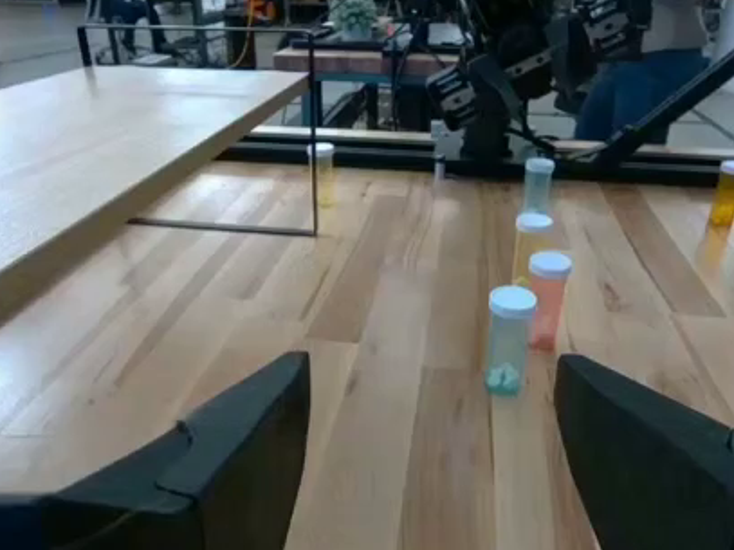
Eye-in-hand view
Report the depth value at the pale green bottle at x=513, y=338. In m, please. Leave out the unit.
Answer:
0.330
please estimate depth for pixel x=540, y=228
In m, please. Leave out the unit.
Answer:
0.421
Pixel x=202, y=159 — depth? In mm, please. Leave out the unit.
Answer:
302
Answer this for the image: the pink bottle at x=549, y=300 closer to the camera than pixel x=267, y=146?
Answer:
Yes
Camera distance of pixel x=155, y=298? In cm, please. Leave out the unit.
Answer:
45.3
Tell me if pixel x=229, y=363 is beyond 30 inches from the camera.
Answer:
No
